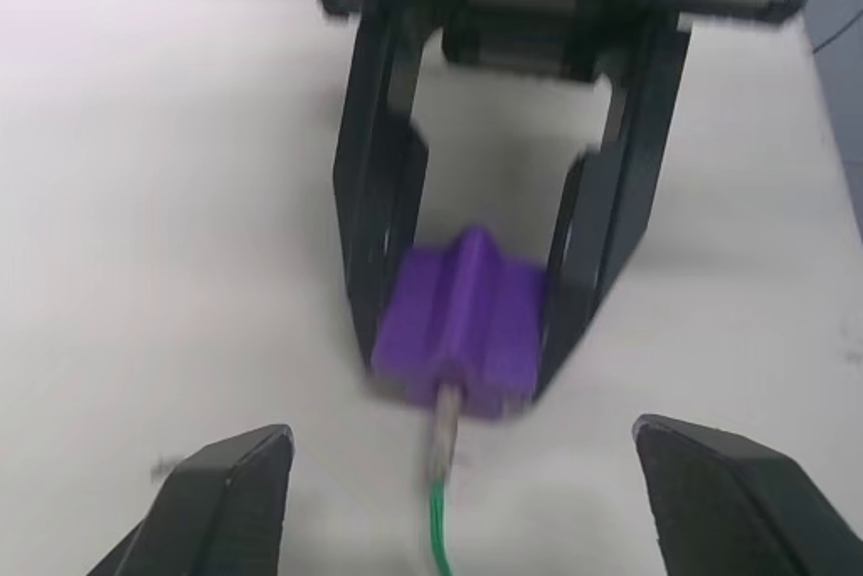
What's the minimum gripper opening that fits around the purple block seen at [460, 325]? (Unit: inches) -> Best guess: 1.1 inches.
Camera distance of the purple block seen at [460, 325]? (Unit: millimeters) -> Close to 120 millimeters.
